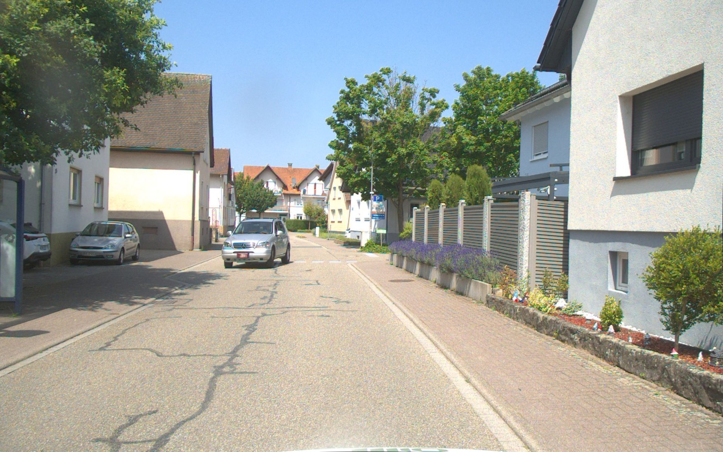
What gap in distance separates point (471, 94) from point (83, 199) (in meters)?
23.8

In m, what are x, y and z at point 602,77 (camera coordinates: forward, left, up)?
(10.03, -3.88, 2.28)

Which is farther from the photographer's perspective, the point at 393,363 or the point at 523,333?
the point at 523,333

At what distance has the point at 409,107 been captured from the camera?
126 ft

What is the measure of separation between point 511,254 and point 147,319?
7.11m

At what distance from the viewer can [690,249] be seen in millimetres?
6452

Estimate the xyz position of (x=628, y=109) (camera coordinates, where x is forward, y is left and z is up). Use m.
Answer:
(9.51, -4.08, 1.69)

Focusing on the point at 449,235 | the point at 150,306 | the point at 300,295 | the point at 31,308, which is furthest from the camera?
the point at 449,235

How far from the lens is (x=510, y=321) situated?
381 inches

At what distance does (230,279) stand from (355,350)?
35.4 feet

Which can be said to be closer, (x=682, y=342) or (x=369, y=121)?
(x=682, y=342)

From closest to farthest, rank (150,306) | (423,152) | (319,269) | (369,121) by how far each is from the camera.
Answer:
1. (150,306)
2. (319,269)
3. (423,152)
4. (369,121)

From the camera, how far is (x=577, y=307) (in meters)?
9.66

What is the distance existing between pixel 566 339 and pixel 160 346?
17.5 feet

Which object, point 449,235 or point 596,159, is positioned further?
point 449,235

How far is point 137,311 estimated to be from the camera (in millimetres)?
11436

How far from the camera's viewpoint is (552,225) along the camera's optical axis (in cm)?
1173

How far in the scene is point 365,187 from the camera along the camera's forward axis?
37688 millimetres

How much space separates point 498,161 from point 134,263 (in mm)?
23302

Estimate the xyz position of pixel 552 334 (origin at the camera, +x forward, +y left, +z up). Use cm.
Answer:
(848, -257, -149)

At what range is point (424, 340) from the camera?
8.41m

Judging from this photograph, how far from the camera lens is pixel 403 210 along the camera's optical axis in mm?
44792

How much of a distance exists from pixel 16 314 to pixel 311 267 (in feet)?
43.5
